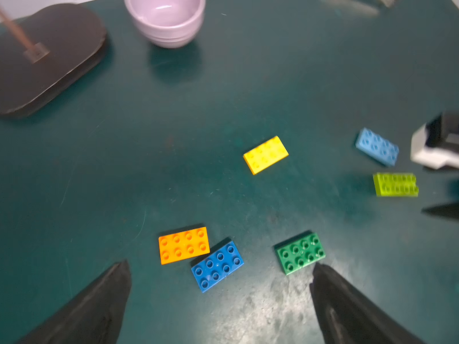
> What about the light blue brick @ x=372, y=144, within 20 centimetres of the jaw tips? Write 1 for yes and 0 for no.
0
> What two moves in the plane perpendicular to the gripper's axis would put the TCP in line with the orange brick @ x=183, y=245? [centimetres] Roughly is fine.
To center the orange brick @ x=183, y=245 on the tool axis, the gripper moves 5 centimetres left and 12 centimetres down.
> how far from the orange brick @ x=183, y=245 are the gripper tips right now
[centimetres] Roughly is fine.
The separation between the fingertips and the orange brick @ x=183, y=245 measures 18 centimetres.
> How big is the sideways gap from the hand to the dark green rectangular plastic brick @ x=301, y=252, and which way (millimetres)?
The left-right offset of the dark green rectangular plastic brick @ x=301, y=252 with respect to the end effector is 110 millimetres right.
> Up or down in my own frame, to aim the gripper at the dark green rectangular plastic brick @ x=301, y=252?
To aim directly at the dark green rectangular plastic brick @ x=301, y=252, the end effector must shift, in its own frame, down.
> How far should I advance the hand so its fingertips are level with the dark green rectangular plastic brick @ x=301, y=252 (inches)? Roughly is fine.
The remaining forward travel before the fingers are even with the dark green rectangular plastic brick @ x=301, y=252 is 5 inches.
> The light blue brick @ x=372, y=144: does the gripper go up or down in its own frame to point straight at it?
In the gripper frame, pointing straight at the light blue brick @ x=372, y=144 requires the gripper to move down.
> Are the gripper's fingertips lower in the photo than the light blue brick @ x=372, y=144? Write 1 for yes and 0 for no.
1.
